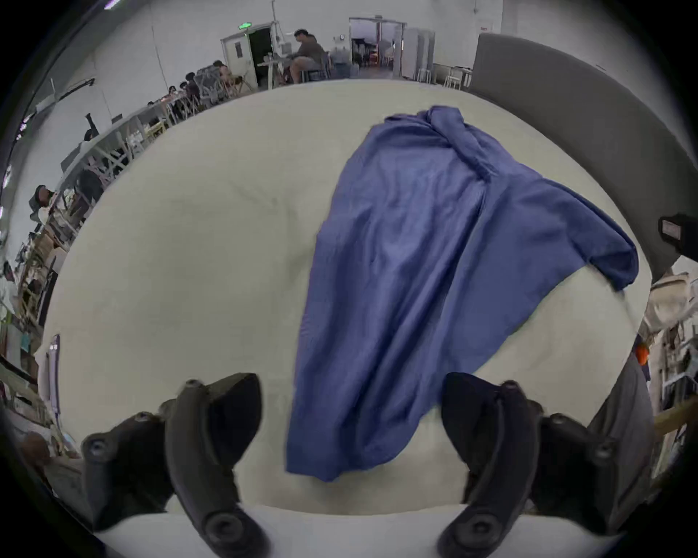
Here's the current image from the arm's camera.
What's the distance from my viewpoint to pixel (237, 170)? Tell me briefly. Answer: The camera is 0.271 m from pixel (237, 170).
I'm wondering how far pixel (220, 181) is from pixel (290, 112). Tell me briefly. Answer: 0.281 m
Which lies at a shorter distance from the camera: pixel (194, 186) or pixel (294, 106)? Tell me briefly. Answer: Pixel (194, 186), it seems.
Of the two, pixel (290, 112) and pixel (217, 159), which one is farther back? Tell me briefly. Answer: Pixel (290, 112), it's more distant.
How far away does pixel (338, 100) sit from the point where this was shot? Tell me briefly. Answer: Maybe 0.426 m.
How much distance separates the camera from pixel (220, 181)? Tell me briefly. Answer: Estimated at 0.265 m.
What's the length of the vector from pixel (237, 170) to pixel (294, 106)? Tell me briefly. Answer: Roughly 0.329 m in a straight line.
